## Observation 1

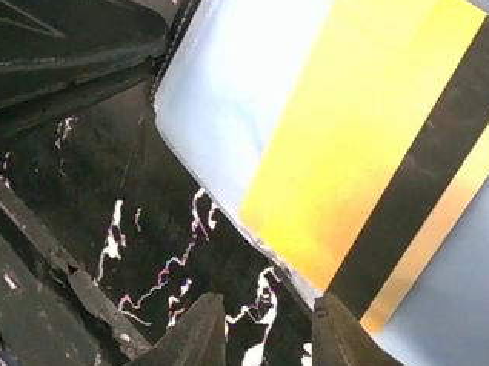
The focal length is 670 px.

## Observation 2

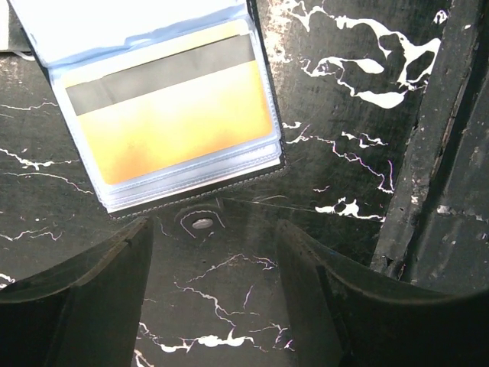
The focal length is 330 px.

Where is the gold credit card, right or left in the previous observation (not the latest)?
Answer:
Right.
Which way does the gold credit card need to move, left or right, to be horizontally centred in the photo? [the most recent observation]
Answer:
Right.
